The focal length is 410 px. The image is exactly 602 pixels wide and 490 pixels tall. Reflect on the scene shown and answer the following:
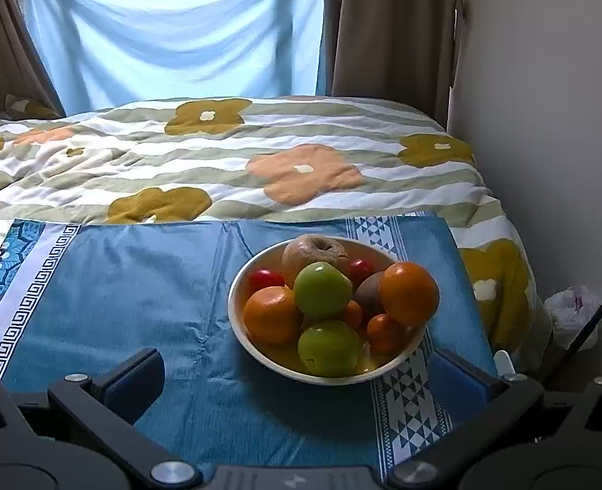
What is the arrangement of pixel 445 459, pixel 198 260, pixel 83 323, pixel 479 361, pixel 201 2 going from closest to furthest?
pixel 445 459 < pixel 479 361 < pixel 83 323 < pixel 198 260 < pixel 201 2

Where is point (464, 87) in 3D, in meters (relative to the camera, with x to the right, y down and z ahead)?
(0.601, -0.579, 1.358)

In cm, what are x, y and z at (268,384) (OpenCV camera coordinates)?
(-3.0, 12.8, 36.5)

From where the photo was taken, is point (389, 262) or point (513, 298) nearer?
point (389, 262)

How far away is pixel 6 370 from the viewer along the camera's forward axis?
13.88 inches

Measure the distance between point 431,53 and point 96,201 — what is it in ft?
4.227

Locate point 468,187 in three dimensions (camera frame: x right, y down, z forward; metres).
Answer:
(0.402, -0.140, 0.931)

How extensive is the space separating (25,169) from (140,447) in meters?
1.311

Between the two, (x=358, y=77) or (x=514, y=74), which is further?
(x=358, y=77)

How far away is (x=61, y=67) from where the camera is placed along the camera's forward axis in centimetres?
149.5

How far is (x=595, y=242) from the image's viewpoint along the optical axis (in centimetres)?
77.2

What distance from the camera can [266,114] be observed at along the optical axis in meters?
1.280

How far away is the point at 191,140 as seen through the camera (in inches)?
46.28

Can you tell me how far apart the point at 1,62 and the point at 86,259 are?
5.202ft

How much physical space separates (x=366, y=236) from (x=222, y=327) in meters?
0.230

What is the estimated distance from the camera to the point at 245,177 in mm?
1003

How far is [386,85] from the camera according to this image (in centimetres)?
153.3

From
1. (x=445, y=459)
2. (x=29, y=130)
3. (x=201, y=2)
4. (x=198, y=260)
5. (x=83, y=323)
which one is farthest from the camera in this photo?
(x=201, y=2)

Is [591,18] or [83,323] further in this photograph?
[591,18]

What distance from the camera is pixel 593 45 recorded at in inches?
26.67

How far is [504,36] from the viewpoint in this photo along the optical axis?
1.040 metres

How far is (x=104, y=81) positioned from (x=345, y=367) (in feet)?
5.648

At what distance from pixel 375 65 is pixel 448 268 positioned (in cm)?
123.2
